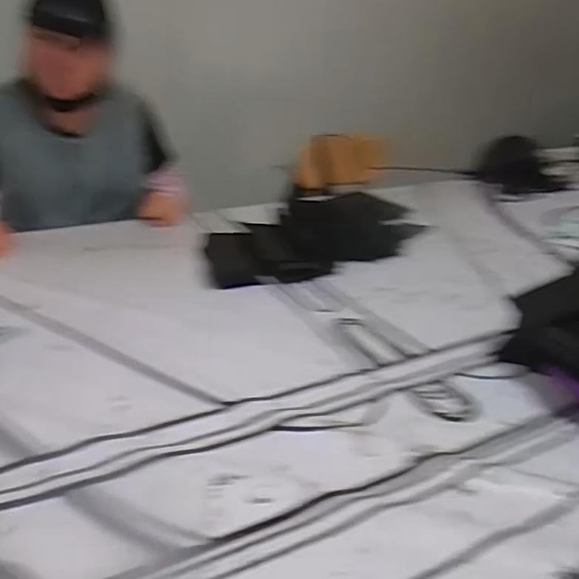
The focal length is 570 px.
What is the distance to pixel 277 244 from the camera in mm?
953

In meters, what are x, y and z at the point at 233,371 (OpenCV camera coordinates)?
(-0.065, 0.094, 0.663)

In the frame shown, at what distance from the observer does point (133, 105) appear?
1209 millimetres

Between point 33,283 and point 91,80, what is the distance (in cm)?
49.8

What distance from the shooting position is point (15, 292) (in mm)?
852

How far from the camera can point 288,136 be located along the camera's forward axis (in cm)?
182.9

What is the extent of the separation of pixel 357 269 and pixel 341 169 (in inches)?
34.24

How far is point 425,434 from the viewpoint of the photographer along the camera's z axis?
56.5cm

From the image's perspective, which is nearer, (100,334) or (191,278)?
(100,334)

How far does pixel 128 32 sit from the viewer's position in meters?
1.658

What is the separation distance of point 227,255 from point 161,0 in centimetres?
107.2

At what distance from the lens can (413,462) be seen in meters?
0.533

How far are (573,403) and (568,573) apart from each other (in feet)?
0.742

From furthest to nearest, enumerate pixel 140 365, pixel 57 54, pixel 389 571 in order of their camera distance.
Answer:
pixel 57 54, pixel 140 365, pixel 389 571

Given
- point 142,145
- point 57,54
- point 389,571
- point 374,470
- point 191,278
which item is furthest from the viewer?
point 142,145

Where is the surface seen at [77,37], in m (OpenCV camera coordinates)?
(-0.417, -0.497, 1.130)

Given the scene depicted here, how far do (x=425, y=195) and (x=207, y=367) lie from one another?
0.884 m

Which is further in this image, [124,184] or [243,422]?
[124,184]

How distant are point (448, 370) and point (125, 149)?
856mm

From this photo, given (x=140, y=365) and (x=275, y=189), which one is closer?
(x=140, y=365)

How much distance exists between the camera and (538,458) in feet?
1.774

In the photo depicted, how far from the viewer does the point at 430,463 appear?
53.7 cm

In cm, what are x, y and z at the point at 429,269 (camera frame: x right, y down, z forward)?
(22.4, -3.2, 91.7)
